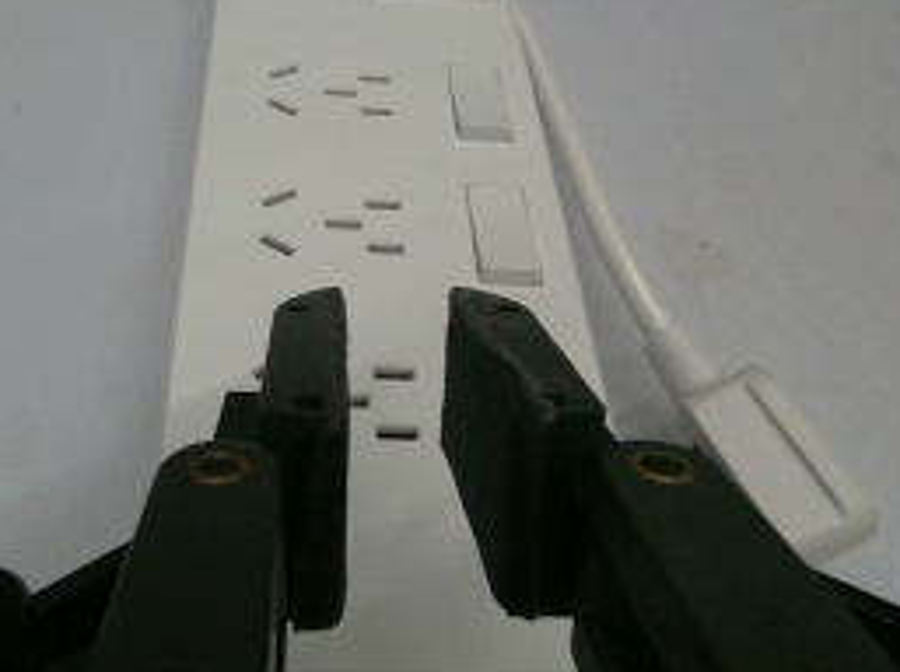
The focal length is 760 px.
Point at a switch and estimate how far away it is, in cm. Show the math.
Position in the image: (506, 246)
Endpoints: (472, 240), (531, 231)
Size in pixels = √((531 - 472)² + (240 - 231)²) = 60 px
True size ≈ 1.3 cm
Distance = focal length · true size / size in pixels = 760 · 1.3 / 60 = 16.5 cm
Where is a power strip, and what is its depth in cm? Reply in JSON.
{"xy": [376, 194], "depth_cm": 17.3}
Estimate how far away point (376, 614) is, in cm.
12.3
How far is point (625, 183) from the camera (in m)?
0.216
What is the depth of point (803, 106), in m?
0.244
